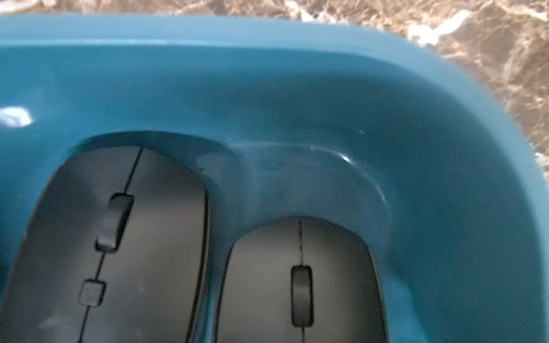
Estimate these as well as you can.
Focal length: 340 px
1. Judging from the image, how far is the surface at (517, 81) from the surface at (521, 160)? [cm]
9.1 centimetres
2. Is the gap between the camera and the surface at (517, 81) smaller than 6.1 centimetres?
no
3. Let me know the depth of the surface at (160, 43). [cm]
6.9 centimetres
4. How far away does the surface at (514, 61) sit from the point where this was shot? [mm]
135 millimetres
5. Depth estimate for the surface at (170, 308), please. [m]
0.104 metres
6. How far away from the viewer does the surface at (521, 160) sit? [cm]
6.7 centimetres
